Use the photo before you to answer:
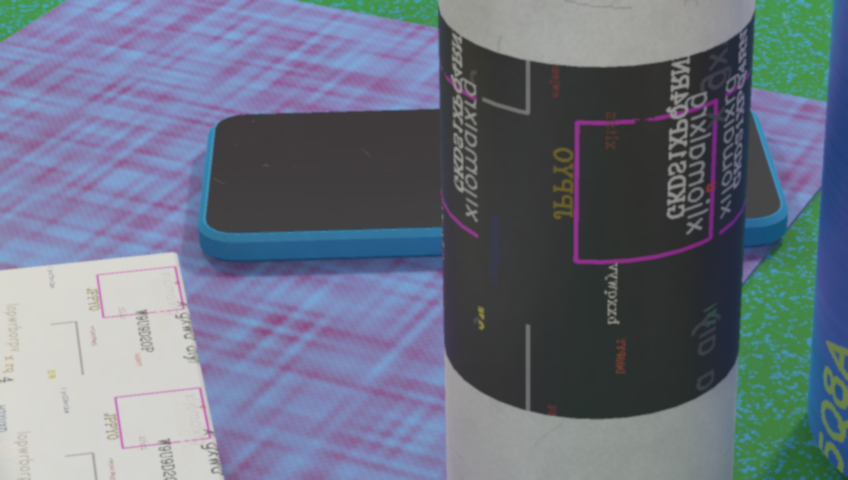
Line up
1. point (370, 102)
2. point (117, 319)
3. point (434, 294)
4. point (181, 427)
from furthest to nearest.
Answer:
point (370, 102) > point (434, 294) > point (117, 319) > point (181, 427)

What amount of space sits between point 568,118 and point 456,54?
0.086 ft

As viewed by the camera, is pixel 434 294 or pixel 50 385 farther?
pixel 434 294

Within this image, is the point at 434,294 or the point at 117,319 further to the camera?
the point at 434,294

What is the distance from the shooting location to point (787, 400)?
1.868 feet

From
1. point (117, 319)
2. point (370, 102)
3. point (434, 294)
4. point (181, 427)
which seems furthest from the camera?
point (370, 102)

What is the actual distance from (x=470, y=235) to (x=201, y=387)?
6.4 centimetres

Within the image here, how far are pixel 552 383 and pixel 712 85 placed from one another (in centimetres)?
6.7

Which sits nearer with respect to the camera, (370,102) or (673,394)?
(673,394)

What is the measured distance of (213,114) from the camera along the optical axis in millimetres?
704

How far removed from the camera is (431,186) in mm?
645

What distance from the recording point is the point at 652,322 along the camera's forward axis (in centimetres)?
47.9

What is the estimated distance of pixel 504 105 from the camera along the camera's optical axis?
463 mm

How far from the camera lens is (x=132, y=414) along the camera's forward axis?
0.493 meters

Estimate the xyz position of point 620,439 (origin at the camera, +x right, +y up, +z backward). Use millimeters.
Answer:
(38, -39, -491)

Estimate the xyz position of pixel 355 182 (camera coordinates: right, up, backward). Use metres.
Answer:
(-0.018, 0.015, -0.648)

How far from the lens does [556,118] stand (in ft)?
1.504

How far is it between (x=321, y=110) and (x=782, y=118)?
128mm

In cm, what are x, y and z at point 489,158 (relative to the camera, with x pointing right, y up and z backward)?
(1.2, 1.5, -47.0)

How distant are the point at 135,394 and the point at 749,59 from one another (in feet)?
0.451

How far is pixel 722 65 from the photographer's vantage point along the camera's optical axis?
463mm

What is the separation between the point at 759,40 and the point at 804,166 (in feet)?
0.277

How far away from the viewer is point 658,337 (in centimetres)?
48.2
